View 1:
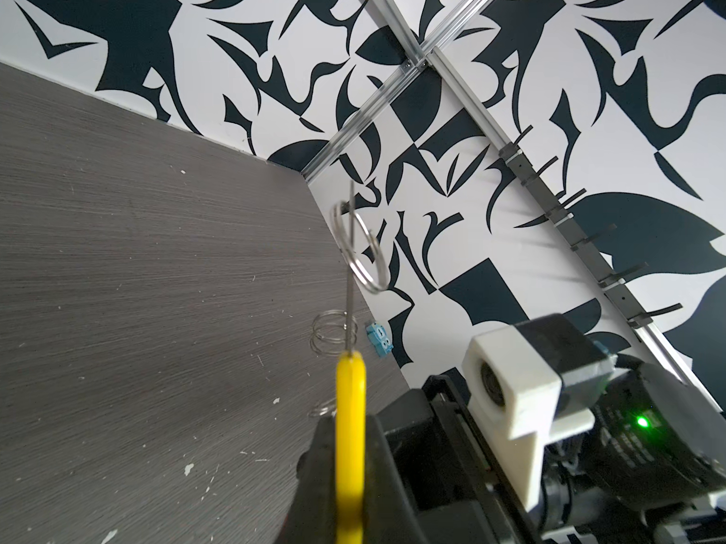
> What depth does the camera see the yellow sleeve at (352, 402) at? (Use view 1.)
I'd say 0.072m.
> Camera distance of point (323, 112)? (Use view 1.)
Roughly 0.780m.
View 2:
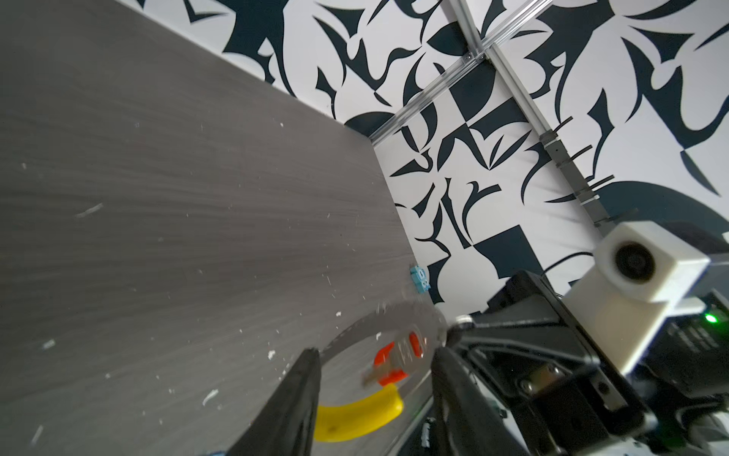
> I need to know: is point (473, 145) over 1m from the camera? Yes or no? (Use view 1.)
no
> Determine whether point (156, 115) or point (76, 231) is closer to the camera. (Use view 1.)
Closer: point (76, 231)
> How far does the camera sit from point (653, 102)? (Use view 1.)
Close to 0.590m.
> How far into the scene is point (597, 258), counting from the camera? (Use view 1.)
The depth is 0.612m.
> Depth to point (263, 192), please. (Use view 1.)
Close to 0.680m.
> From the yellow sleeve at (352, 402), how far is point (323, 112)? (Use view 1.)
The distance is about 0.823m.
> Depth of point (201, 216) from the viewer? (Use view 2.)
Somewhere near 0.337m.
